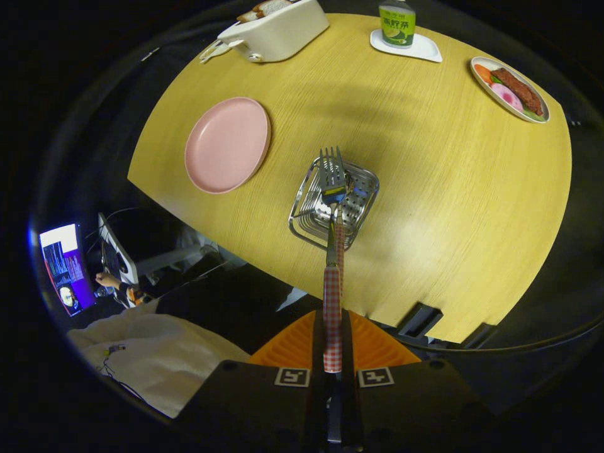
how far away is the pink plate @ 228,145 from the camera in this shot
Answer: approx. 347 mm
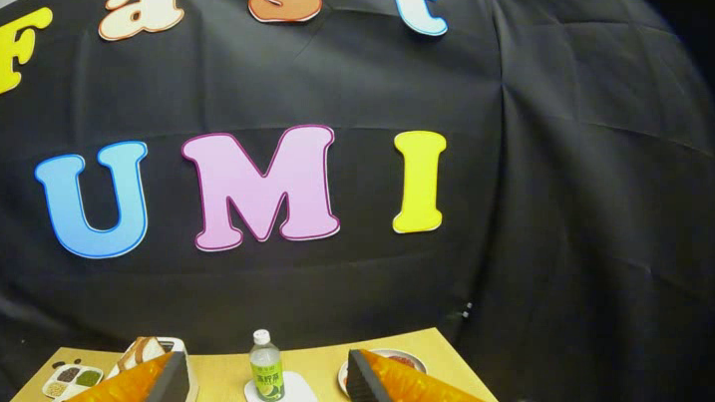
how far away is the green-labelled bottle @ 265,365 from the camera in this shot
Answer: approx. 505 mm
